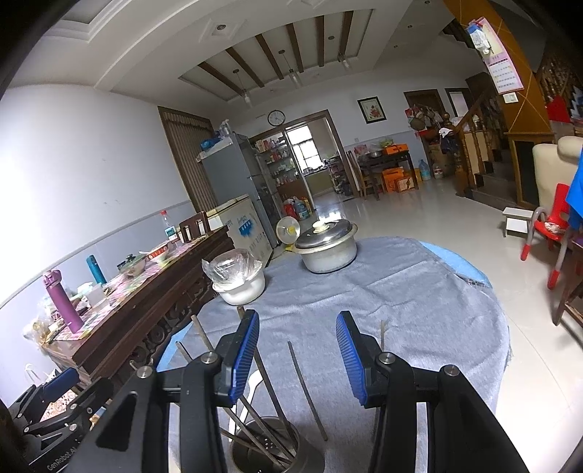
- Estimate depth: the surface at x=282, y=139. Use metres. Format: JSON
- {"estimate_m": 4.47}
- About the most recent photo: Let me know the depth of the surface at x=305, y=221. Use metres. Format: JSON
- {"estimate_m": 4.12}
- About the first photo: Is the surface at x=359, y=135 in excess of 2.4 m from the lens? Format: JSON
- {"estimate": true}
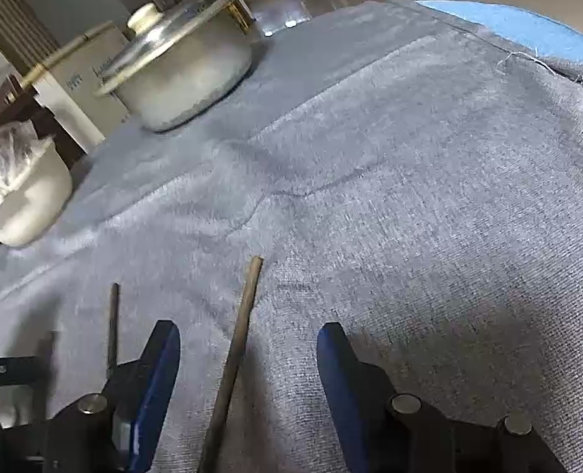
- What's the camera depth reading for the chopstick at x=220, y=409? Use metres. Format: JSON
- {"estimate_m": 0.15}
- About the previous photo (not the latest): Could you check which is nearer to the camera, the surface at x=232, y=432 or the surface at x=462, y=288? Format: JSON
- {"estimate": "surface at x=232, y=432"}
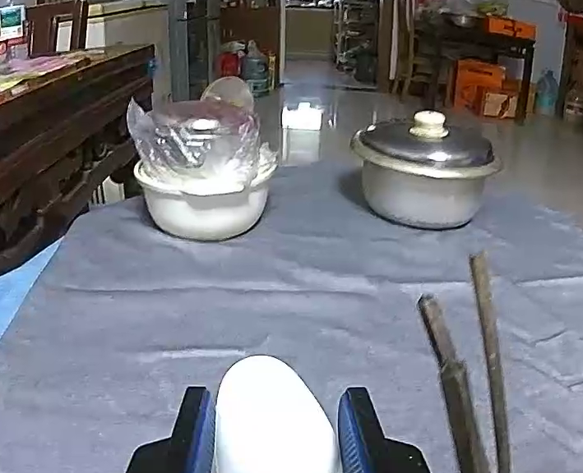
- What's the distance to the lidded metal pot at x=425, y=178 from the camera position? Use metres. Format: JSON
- {"estimate_m": 0.64}
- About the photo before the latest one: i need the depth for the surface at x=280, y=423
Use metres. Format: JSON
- {"estimate_m": 0.14}
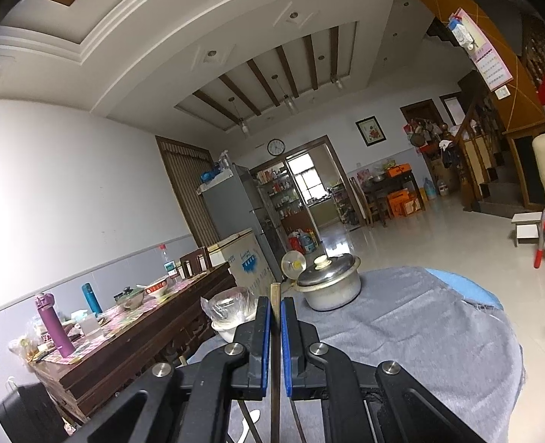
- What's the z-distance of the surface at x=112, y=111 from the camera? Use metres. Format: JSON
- {"estimate_m": 1.90}
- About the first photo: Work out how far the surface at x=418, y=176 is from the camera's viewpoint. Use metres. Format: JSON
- {"estimate_m": 4.00}
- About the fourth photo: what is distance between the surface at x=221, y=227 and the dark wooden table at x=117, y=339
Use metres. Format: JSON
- {"estimate_m": 2.90}
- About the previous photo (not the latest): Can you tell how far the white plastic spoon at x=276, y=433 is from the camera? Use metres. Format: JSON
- {"estimate_m": 0.11}
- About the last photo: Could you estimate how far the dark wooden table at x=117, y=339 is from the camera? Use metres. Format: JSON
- {"estimate_m": 0.46}
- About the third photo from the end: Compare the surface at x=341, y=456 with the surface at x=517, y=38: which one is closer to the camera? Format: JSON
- {"estimate": "surface at x=341, y=456"}
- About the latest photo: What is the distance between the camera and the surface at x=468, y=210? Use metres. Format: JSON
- {"estimate_m": 2.36}
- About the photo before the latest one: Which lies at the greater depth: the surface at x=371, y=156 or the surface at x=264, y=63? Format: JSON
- {"estimate": "surface at x=264, y=63"}
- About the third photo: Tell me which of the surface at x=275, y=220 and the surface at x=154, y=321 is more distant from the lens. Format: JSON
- {"estimate": "surface at x=275, y=220"}
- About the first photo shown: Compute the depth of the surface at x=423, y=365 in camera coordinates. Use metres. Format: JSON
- {"estimate_m": 0.28}
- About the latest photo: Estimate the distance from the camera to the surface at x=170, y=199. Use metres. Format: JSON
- {"estimate_m": 2.65}
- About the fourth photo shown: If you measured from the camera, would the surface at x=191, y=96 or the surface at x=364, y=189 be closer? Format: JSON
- {"estimate": "surface at x=191, y=96"}
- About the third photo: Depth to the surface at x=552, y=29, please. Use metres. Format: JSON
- {"estimate_m": 4.30}
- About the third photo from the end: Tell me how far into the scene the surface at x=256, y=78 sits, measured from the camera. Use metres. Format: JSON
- {"estimate_m": 0.42}
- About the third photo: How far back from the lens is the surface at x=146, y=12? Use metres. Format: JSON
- {"estimate_m": 2.12}
